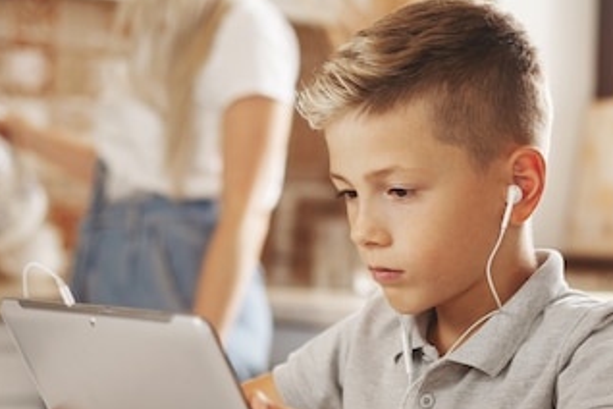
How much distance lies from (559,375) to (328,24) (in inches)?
86.5

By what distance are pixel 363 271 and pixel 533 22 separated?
0.64 m

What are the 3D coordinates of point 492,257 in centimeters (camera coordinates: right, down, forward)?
(15, 4, 126)

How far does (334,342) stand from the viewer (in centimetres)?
142

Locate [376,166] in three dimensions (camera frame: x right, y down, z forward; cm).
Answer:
(6, -3, 122)

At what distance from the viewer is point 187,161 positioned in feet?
7.32

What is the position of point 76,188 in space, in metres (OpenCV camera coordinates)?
(-0.51, -0.04, 3.40)

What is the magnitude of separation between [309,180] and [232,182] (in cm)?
157

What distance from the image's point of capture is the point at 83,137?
335 cm

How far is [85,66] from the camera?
3406 millimetres

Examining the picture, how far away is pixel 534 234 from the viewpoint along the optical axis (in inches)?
127

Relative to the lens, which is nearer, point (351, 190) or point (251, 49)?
point (351, 190)

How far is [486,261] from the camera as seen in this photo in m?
1.27

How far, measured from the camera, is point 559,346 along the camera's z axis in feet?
3.93

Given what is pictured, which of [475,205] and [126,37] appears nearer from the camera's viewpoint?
[475,205]

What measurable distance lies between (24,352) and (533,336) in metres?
0.40

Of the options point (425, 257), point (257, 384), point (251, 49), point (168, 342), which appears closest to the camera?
point (168, 342)

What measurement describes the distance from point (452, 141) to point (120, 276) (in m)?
1.17

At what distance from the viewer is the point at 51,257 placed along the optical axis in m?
3.15

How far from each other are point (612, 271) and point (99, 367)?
6.93ft

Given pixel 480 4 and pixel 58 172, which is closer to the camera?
pixel 480 4

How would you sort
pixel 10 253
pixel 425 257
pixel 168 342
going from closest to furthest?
pixel 168 342
pixel 425 257
pixel 10 253

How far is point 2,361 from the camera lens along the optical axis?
9.15 feet
